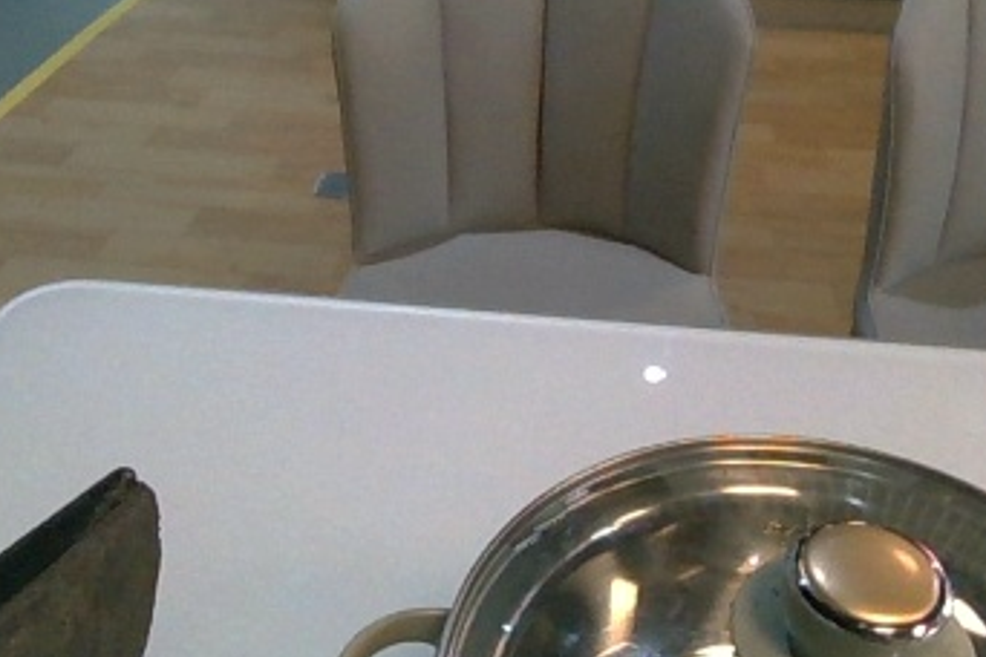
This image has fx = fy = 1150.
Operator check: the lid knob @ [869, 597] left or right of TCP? Right
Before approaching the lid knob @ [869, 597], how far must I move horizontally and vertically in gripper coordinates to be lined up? 85 millimetres to the right, then 158 millimetres down
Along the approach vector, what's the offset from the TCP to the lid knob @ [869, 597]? 145 millimetres
